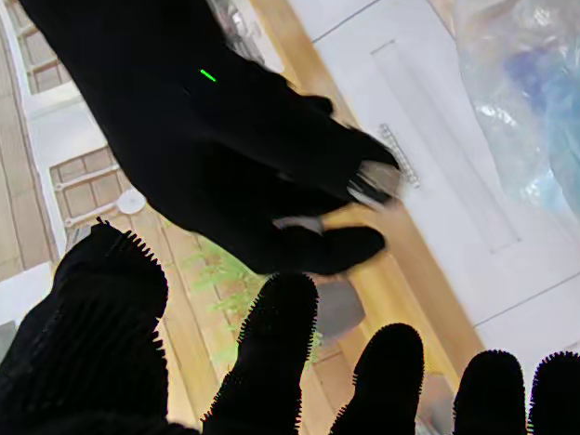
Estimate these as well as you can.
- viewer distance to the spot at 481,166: 480 mm
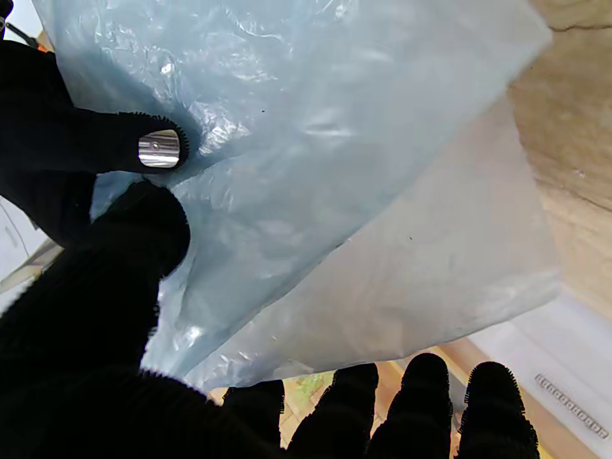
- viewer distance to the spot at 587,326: 367 mm
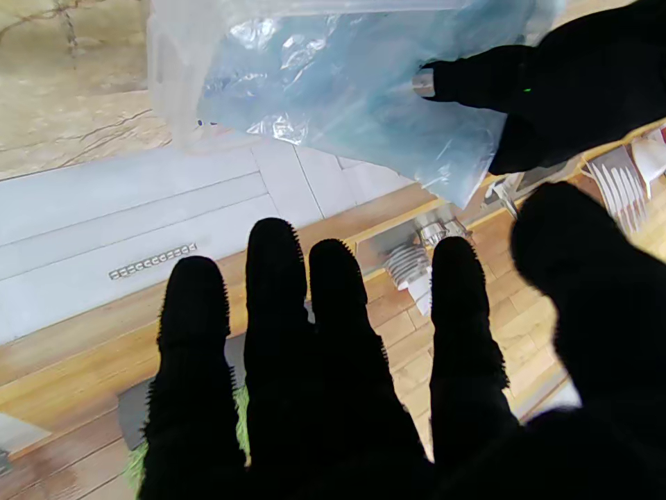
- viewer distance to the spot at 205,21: 131 mm
